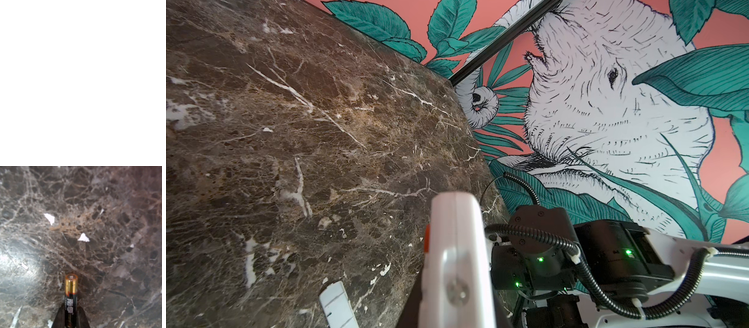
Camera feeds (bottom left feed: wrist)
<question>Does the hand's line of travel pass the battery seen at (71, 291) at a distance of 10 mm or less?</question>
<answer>no</answer>
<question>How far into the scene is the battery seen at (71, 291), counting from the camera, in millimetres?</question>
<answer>85</answer>
